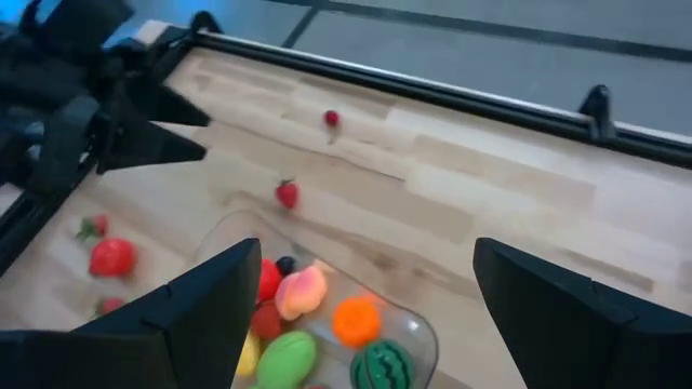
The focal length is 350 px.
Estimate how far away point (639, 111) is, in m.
1.330
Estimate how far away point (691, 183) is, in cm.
38.2
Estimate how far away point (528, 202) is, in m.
0.415
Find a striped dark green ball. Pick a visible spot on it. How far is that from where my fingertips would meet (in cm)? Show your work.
Where the fingertips would meet: at (378, 253), depth: about 10.9 cm
Striped dark green ball: at (381, 365), depth: about 32.0 cm
Ahead = object depth - fingertip depth = 32.0 - 10.9 = 21.1 cm
Right of the fingertips: about 2.3 cm
Down from the fingertips: about 13.8 cm
Distance = sqrt(ahead^2 + right^2 + down^2) = sqrt(21.1^2 + 2.3^2 + 13.8^2) = 25.3 cm
